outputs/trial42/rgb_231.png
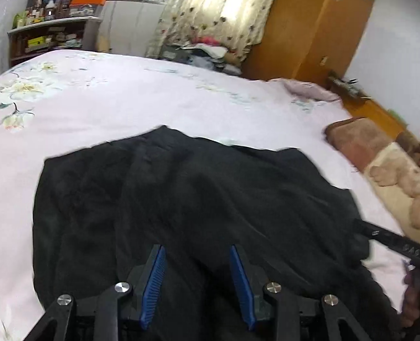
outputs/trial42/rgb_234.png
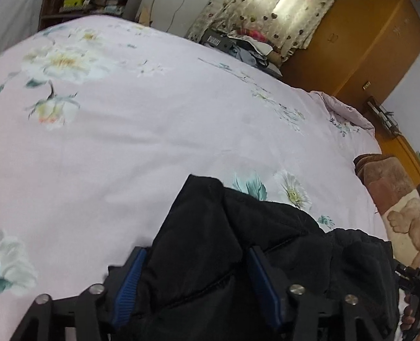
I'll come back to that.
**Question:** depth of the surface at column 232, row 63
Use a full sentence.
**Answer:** The distance from the camera to the surface at column 232, row 63 is 32.2 in.

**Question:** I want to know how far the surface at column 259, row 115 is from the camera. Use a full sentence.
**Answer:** The depth of the surface at column 259, row 115 is 20.4 in.

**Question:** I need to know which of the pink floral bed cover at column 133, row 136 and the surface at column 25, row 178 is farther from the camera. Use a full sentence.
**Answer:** When the pink floral bed cover at column 133, row 136 and the surface at column 25, row 178 are compared by camera distance, the farther is the pink floral bed cover at column 133, row 136.

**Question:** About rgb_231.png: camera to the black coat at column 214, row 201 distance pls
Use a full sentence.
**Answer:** Judging by eye, the black coat at column 214, row 201 is 6.1 in from the camera.

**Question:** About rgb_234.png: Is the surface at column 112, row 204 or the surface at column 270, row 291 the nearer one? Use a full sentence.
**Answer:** Between the surface at column 112, row 204 and the surface at column 270, row 291, the one closer to the camera is the surface at column 270, row 291.

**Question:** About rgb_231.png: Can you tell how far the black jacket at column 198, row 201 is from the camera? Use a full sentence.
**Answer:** The depth of the black jacket at column 198, row 201 is 6.1 in.

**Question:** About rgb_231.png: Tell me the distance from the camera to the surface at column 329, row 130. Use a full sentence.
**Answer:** From the lens, the surface at column 329, row 130 is about 32.4 in away.

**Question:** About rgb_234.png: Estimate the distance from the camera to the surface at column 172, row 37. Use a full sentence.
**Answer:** Looking through the camera, the surface at column 172, row 37 is about 28.9 in away.

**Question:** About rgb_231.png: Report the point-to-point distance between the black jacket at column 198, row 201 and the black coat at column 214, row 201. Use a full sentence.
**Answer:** In the real scene, the black jacket at column 198, row 201 and the black coat at column 214, row 201 are separated by 0.5 in, point to point.

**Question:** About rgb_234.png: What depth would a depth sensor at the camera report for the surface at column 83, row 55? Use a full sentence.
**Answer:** Judging by eye, the surface at column 83, row 55 is 12.4 in from the camera.

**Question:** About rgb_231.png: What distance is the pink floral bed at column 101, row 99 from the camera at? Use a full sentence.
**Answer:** The pink floral bed at column 101, row 99 has a depth from the camera of 14.8 in.

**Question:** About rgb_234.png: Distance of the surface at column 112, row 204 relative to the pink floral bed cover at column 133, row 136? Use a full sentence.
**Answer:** The distance from the pink floral bed cover at column 133, row 136 to the surface at column 112, row 204 is 4.2 in.

